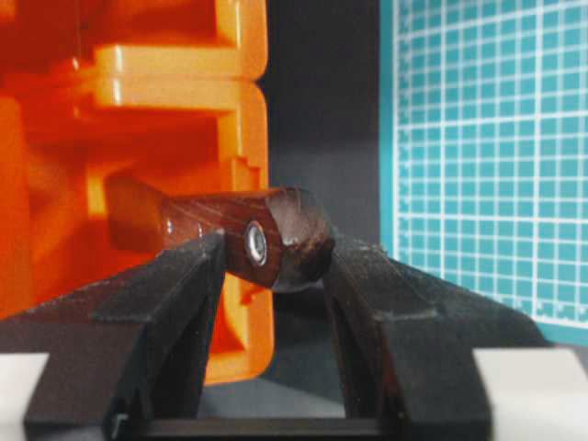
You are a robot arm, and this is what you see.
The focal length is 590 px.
Operator: Give a pixel on the orange container rack, and its distance along the optical axis in millimeters.
Robot: (164, 73), 195mm
